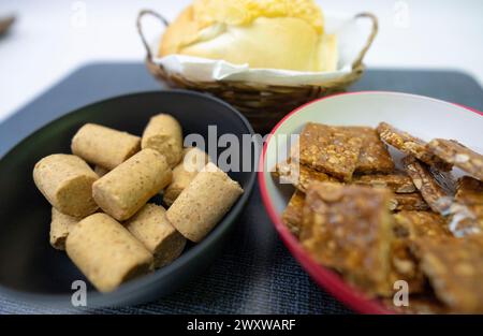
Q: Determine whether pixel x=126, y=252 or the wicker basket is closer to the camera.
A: Pixel x=126, y=252, by the look of it.
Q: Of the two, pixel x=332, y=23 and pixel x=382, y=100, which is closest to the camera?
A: pixel x=382, y=100
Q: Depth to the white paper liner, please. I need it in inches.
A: 11.9 inches, roughly.
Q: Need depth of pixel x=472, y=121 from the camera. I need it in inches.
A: Roughly 10.8 inches from the viewpoint.
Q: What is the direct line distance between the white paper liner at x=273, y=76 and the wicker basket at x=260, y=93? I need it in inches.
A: The distance is about 0.8 inches.
